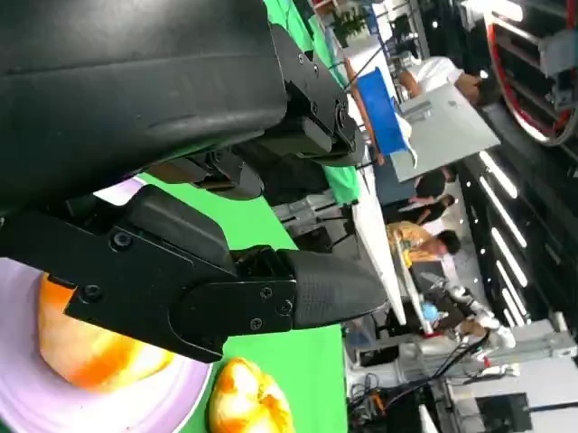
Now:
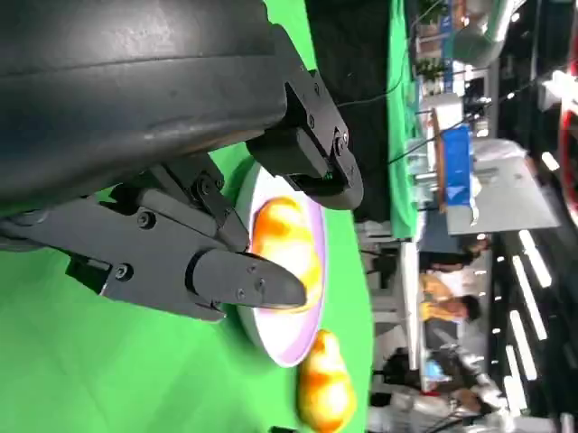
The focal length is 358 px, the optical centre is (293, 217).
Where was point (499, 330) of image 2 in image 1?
[485, 250]
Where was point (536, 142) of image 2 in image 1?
[470, 60]
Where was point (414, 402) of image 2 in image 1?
[420, 347]
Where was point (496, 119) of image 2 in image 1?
[427, 49]
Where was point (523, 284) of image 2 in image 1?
[495, 201]
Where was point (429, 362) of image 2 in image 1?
[425, 305]
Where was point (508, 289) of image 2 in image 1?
[485, 209]
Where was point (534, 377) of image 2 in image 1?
[525, 283]
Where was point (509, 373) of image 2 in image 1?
[505, 286]
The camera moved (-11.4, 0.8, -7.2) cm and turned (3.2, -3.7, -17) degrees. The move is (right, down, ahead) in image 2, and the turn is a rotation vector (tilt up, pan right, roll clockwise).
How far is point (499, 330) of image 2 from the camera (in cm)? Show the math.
Same point in image 1: (485, 250)
Lens distortion: small
With the camera's turn undone = (485, 250) rotated by (-3.2, 3.7, 17) degrees = (496, 333)
Disparity in x = 496 - 499 = -3 px, too small to triangulate
Estimated depth ≈ 501.2 cm
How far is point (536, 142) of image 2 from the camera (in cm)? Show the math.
Same point in image 1: (470, 60)
Lens distortion: small
With the camera's turn undone = (470, 60) rotated by (-3.2, 3.7, 17) degrees = (532, 140)
Disparity in x = 532 - 536 = -4 px, too small to triangulate
Estimated depth ≈ 543.0 cm
